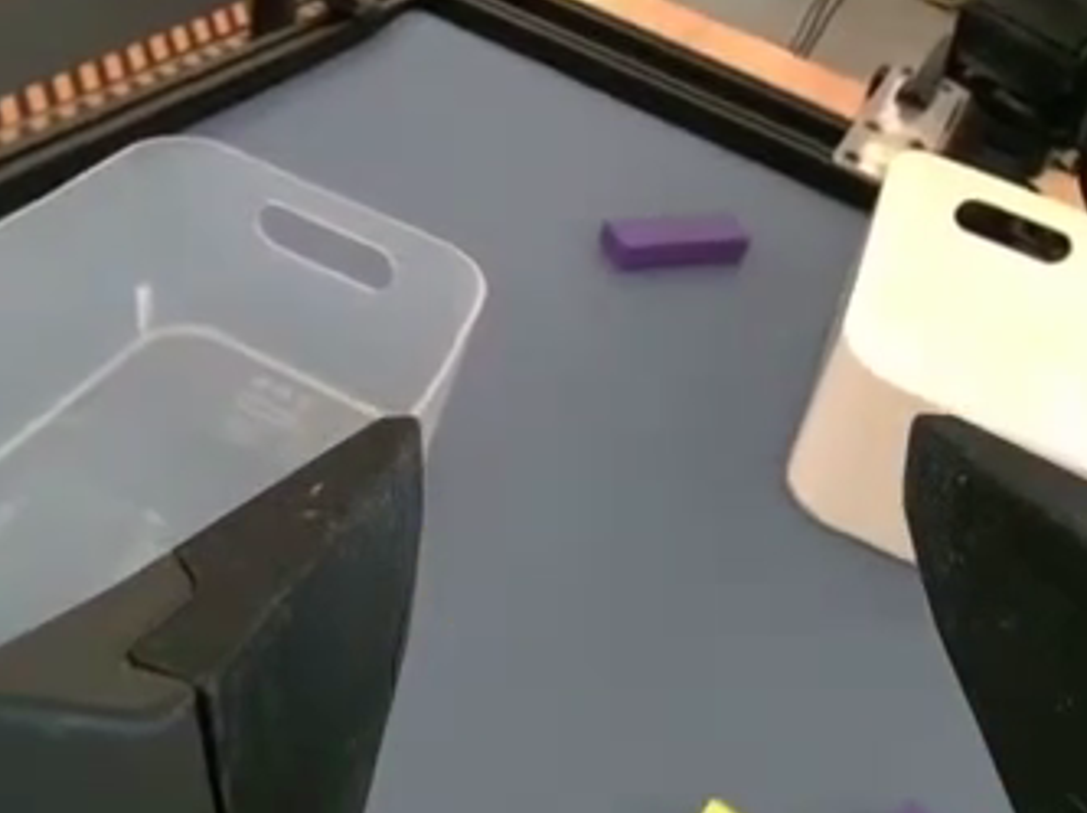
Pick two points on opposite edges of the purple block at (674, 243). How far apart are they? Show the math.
True span ≈ 7.8 cm
Opposite edges: (598, 243), (749, 243)
Span in pixels = 749 − 598 = 151 px
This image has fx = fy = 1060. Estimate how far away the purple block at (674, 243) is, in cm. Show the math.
Distance = focal length × true span ÷ span in pixels = 1060 × 7.8 ÷ 151 = 54.8 cm
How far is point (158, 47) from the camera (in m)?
2.295
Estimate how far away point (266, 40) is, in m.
0.585
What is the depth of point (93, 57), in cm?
220.3
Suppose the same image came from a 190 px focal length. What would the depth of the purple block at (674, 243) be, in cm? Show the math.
Distance = focal length × true span ÷ span in pixels = 190 × 7.8 ÷ 151 = 9.8 cm
